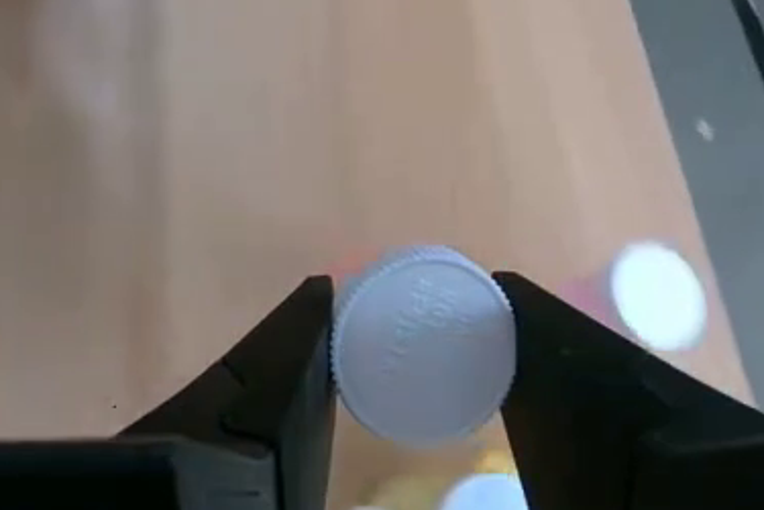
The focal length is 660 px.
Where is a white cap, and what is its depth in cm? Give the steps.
Position in the image: (422, 339)
Endpoints: (423, 247), (423, 445)
Apparent span = 445 - 247 = 198 px
Actual span ≈ 2.6 cm
Depth = focal length × actual span / apparent span = 660 × 2.6 / 198 = 8.7 cm
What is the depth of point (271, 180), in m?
0.211
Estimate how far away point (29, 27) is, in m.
0.363
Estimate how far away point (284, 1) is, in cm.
23.7
